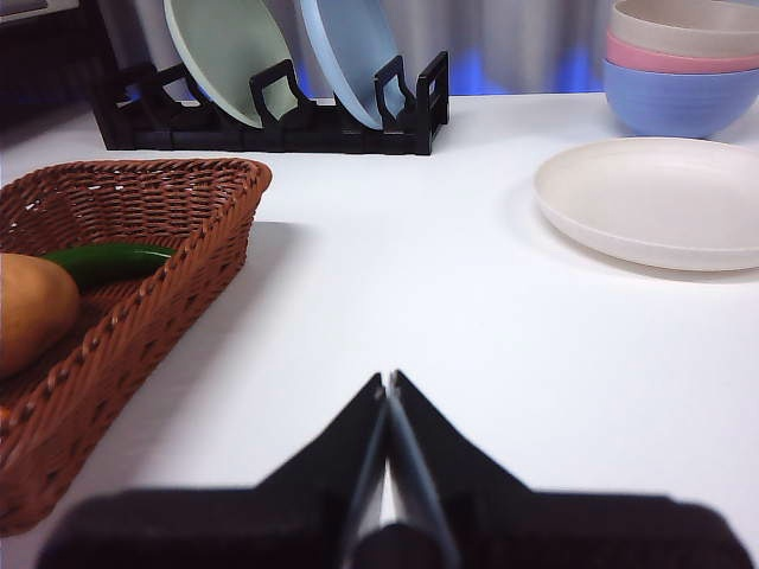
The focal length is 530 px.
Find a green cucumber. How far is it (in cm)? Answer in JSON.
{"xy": [101, 263], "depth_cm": 33.9}
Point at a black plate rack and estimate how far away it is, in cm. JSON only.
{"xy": [140, 119], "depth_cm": 63.3}
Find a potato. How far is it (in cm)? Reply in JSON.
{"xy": [38, 291], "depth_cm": 27.1}
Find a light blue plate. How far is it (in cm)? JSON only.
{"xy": [351, 38], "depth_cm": 58.1}
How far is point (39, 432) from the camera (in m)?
0.194
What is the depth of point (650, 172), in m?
0.458
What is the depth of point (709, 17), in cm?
52.6
